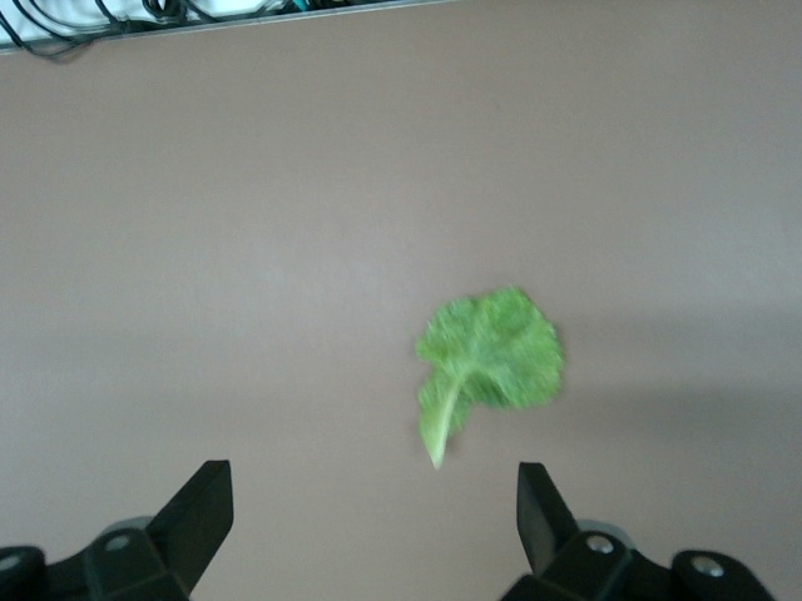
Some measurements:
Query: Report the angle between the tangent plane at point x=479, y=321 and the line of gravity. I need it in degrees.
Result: around 74 degrees
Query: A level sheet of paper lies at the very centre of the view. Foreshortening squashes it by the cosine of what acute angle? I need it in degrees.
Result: around 10 degrees
